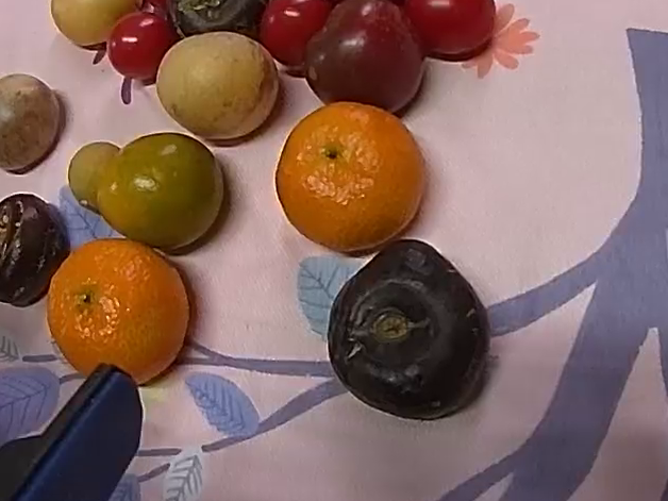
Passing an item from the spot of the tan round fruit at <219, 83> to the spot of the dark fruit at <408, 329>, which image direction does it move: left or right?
right
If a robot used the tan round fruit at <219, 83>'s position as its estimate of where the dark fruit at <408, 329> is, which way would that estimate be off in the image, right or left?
left
